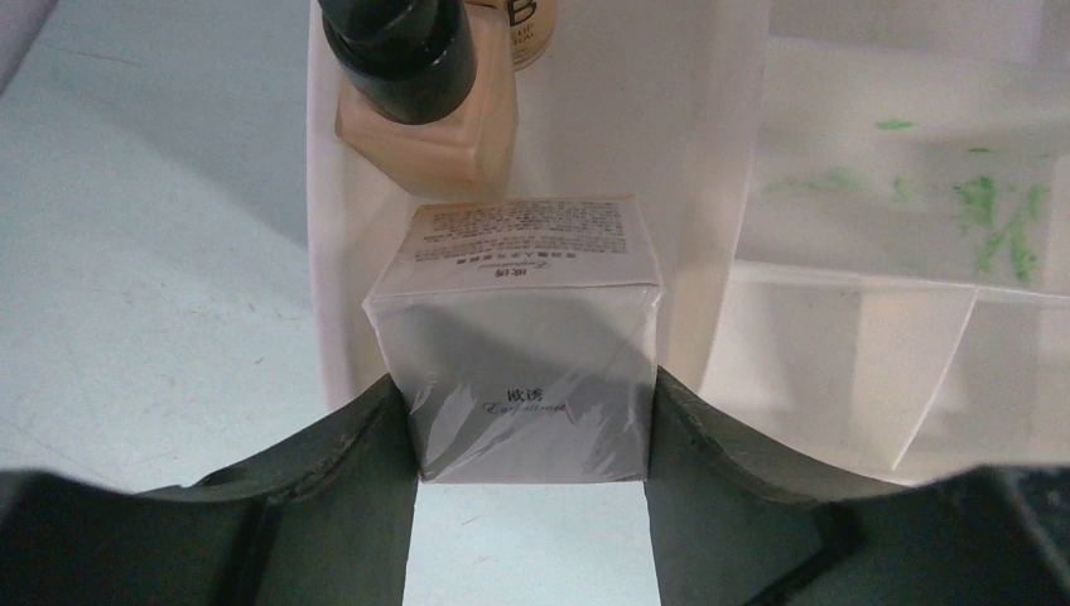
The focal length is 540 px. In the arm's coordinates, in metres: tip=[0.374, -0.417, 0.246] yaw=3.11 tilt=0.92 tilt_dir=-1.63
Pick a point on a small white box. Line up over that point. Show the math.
Small white box: pixel (524, 341)
Going straight down, the gripper lands at: (532, 369)
Gap right in the image ~ -0.002 m
Gap up in the image ~ 0.009 m
Image right, in the arm's axes = (cos(yaw), sin(yaw)) = (cos(3.11), sin(3.11)) = (-1.000, 0.032)
Image up, in the arm's axes = (-sin(yaw), cos(yaw)) = (-0.032, -1.000)
Move = gap right * image right + gap up * image up = -0.002 * (-1.000, 0.032) + 0.009 * (-0.032, -1.000) = (0.002, -0.009) m
New position = tip + move = (0.374, -0.417) + (0.002, -0.009) = (0.376, -0.426) m
Distance to move = sqrt(0.002**2 + (-0.009)**2) = 0.009 m
Lined up already (within 0.02 m)? 0.009 < 0.02, so yes
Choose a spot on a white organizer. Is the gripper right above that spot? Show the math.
White organizer: pixel (707, 190)
Going straight down, the gripper lands at: (532, 369)
Gap right in the image ~ 0.048 m
Gap up in the image ~ 0.049 m
Image right, in the arm's axes = (cos(yaw), sin(yaw)) = (cos(3.11), sin(3.11)) = (-1.000, 0.032)
Image up, in the arm's axes = (-sin(yaw), cos(yaw)) = (-0.032, -1.000)
Move = gap right * image right + gap up * image up = 0.048 * (-1.000, 0.032) + 0.049 * (-0.032, -1.000) = (-0.050, -0.047) m
New position = tip + move = (0.374, -0.417) + (-0.050, -0.047) = (0.324, -0.464) m
Distance to move = sqrt((-0.050)**2 + (-0.047)**2) = 0.069 m
Lined up (within 0.02 m)? 0.069 >= 0.02, so no
